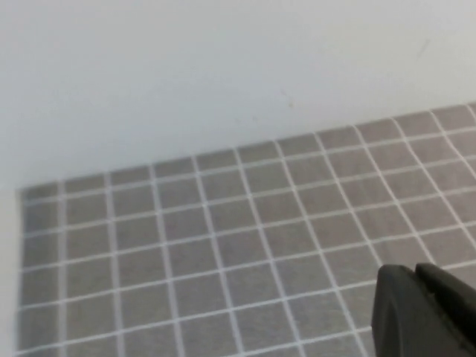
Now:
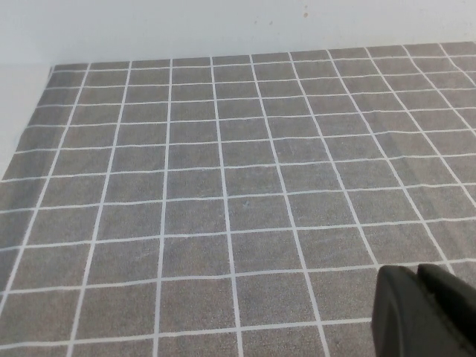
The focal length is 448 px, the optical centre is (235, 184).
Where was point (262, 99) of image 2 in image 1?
[257, 222]
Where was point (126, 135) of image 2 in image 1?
[117, 301]
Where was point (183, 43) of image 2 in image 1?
[162, 148]
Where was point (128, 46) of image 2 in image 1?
[102, 159]
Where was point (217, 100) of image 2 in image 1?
[209, 229]
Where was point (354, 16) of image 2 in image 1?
[343, 101]
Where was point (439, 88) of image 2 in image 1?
[440, 188]
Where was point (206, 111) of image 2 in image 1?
[199, 250]
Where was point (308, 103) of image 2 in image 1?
[305, 224]
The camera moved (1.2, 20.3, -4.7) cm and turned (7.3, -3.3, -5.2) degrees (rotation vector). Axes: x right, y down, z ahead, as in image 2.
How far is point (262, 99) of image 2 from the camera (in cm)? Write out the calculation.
In image 1: (257, 222)
Lens distortion: small
Corrected for the turn = (257, 222) rotated by (-7.3, 3.3, 5.2) degrees = (277, 284)
Shift in y = 284 − 99 = 185 px
Pixels from centre = 284 − 184 = 100 px
Depth = (focal length × move down − pixels from centre × move ahead) / shift = (448 × 20.3 − 100 × (-4.7)) / 185 = (9094.4 − (-470)) / 185 = 9564.4 / 185 = 51.7 cm
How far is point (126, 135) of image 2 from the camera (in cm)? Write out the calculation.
In image 1: (117, 301)
Lens distortion: small
Corrected for the turn = (117, 301) rotated by (-7.3, 3.3, 5.2) degrees = (127, 352)
Shift in y = 352 − 135 = 217 px
Pixels from centre = 352 − 184 = 168 px
Depth = (focal length × move down − pixels from centre × move ahead) / shift = (448 × 20.3 − 168 × (-4.7)) / 217 = (9094.4 − (-789.6)) / 217 = 9884 / 217 = 45.5 cm
